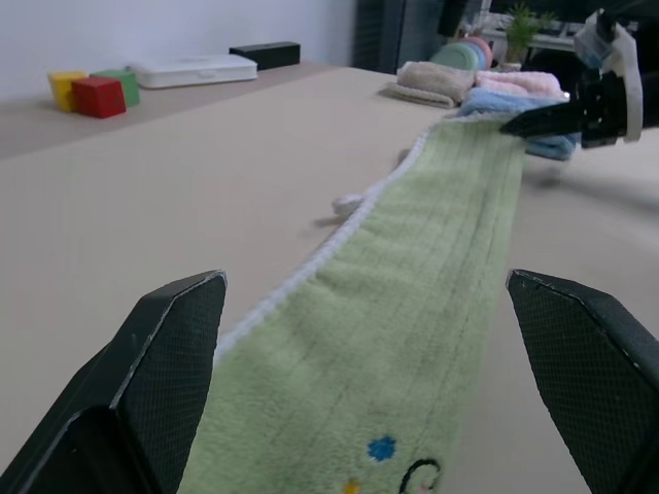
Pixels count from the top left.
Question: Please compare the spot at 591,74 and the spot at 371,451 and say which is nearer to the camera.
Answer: the spot at 371,451

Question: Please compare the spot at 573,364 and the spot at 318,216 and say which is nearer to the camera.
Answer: the spot at 573,364

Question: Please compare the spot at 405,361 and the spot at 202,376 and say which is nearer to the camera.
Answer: the spot at 202,376

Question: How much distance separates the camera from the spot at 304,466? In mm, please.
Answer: 142 millimeters

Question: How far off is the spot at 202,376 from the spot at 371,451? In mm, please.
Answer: 91 millimeters

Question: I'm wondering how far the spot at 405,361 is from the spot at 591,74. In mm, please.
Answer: 327 millimeters

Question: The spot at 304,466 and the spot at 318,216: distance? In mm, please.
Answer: 193 millimeters

